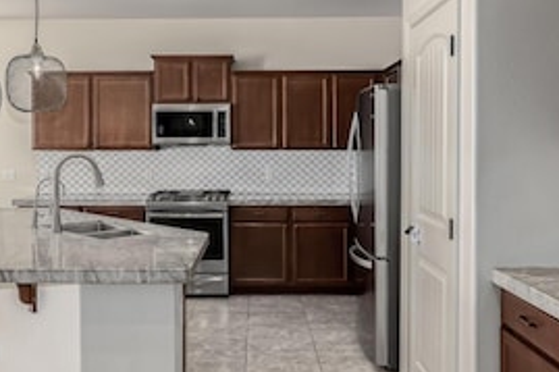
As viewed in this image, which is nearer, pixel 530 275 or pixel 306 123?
pixel 530 275

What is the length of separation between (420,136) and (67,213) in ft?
7.85

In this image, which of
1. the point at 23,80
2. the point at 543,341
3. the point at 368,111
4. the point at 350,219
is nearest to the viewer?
the point at 543,341

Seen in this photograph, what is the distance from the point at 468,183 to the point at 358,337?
2.35 metres

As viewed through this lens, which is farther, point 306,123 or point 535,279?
point 306,123

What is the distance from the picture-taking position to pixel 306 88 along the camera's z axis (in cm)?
608

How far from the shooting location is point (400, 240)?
379 centimetres

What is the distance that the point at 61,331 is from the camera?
8.65 ft

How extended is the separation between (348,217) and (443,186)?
3158 mm

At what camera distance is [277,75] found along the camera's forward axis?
19.9ft

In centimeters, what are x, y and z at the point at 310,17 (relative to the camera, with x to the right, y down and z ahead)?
(31, -171, 638)

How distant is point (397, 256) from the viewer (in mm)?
3815

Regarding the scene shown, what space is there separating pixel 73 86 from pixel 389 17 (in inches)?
126

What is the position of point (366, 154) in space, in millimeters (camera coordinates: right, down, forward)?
(535, -200, 3974)

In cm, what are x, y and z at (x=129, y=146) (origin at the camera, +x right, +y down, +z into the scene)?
(-146, -39, 609)

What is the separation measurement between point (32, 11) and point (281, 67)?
2.50m

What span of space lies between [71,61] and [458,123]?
15.9ft

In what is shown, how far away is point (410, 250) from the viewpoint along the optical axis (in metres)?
3.48

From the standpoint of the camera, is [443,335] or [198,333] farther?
[198,333]

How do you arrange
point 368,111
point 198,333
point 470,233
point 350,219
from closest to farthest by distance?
point 470,233 → point 368,111 → point 198,333 → point 350,219

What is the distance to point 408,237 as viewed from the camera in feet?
11.4

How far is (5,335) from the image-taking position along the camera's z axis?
3.14 metres

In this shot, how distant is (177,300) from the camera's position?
2.56 meters
